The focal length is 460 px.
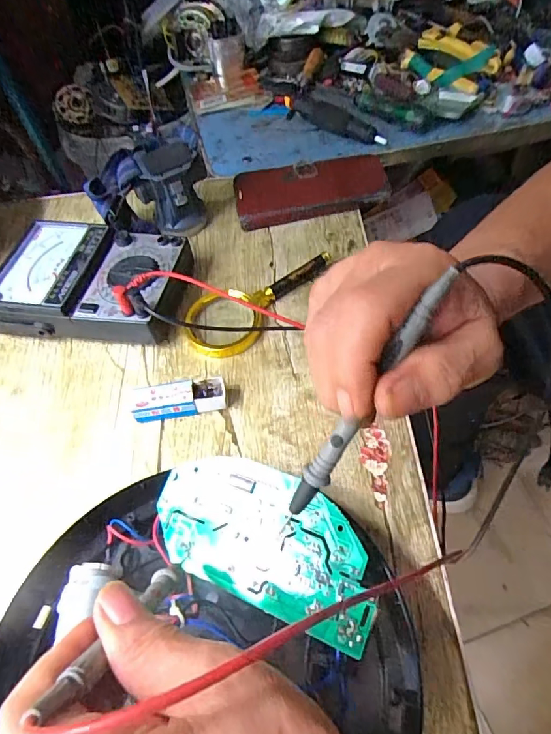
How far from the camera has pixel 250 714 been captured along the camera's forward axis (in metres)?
0.13

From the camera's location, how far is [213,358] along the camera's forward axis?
400 mm

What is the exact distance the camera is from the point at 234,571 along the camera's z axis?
26.8cm

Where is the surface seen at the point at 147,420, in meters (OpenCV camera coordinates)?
(-0.101, 0.043, 0.364)

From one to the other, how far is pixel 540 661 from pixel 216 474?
0.65m

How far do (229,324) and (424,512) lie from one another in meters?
0.22

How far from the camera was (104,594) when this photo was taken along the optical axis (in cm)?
17.9

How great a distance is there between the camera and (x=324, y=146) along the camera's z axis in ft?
1.92

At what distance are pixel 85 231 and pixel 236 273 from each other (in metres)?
0.15

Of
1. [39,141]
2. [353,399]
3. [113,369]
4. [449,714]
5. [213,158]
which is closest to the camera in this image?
[353,399]

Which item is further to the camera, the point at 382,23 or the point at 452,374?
the point at 382,23

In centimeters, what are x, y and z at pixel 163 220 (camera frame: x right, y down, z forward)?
(-11.6, -15.1, 47.5)

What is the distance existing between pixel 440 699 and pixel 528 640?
1.780 feet

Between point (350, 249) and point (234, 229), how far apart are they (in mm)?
126

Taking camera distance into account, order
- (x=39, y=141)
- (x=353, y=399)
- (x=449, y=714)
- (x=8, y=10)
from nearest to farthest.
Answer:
1. (x=353, y=399)
2. (x=449, y=714)
3. (x=39, y=141)
4. (x=8, y=10)

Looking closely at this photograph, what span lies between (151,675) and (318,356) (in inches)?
5.21

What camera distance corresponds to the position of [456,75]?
1.989ft

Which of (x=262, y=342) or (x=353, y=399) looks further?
(x=262, y=342)

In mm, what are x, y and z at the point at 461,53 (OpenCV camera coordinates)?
(255, -429, 629)

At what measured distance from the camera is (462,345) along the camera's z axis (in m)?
0.20

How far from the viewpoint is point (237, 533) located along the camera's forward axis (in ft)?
0.91

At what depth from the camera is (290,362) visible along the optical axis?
0.39 m

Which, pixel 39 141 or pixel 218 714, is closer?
pixel 218 714
